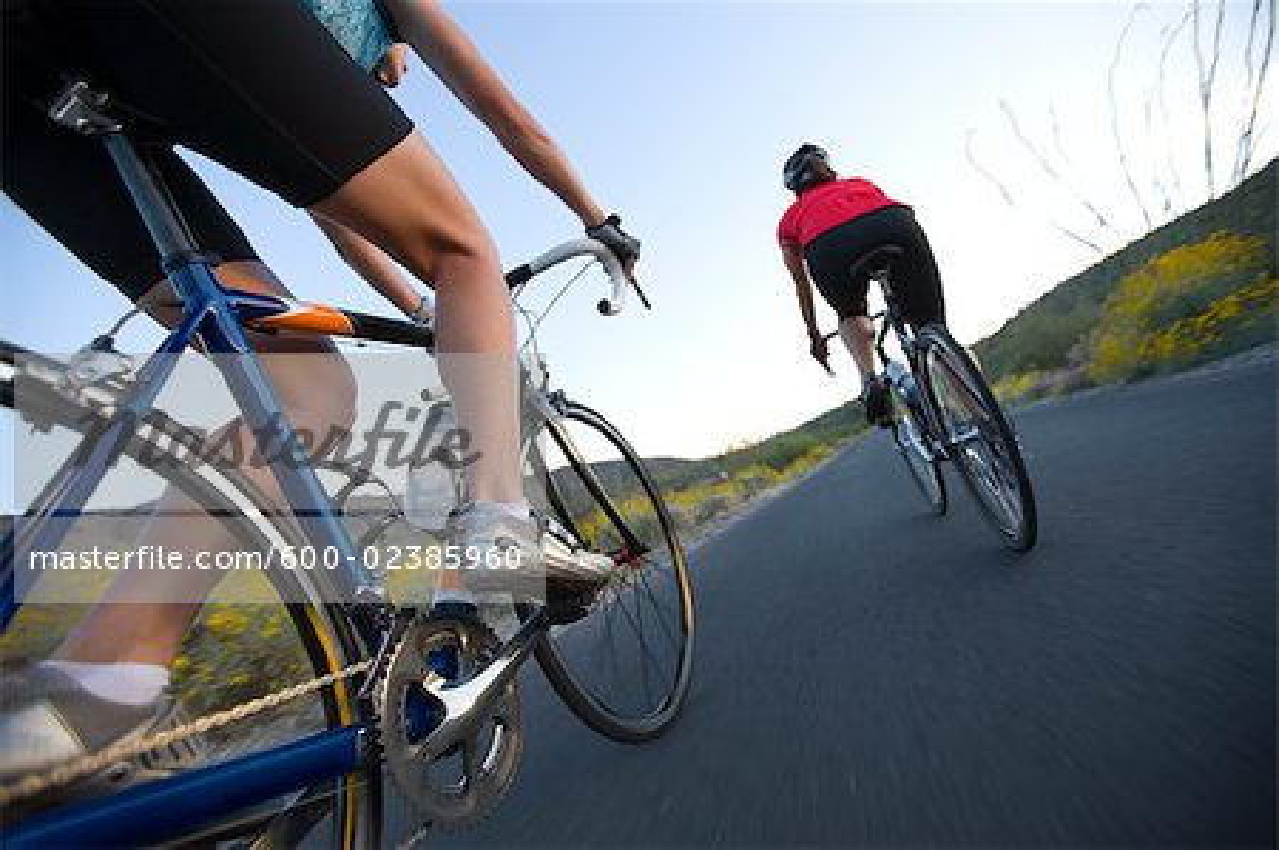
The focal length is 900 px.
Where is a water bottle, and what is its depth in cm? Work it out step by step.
Location: (433, 473)
Endpoints: (427, 530), (441, 402)
Apparent size = √((441 − 427)² + (530 − 402)²) = 129 px
Real size ≈ 18.1 cm
Distance from the camera = focal length × real size / apparent size = 900 × 18.1 / 129 = 126.3 cm
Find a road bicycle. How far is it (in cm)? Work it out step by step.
Location: (947, 416)
Endpoints: (862, 257), (1024, 550)
Apparent size = √((1024 − 862)² + (550 − 257)²) = 335 px
Real size ≈ 85.6 cm
Distance from the camera = focal length × real size / apparent size = 900 × 85.6 / 335 = 230.0 cm
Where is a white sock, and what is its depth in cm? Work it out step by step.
Location: (115, 680)
Endpoints: (41, 663), (166, 686)
Apparent size = √((166 − 41)² + (686 − 663)²) = 127 px
Real size ≈ 12.7 cm
Distance from the camera = focal length × real size / apparent size = 900 × 12.7 / 127 = 90.0 cm
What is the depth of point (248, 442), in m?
1.12
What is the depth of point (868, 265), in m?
2.62
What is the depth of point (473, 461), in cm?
117.7
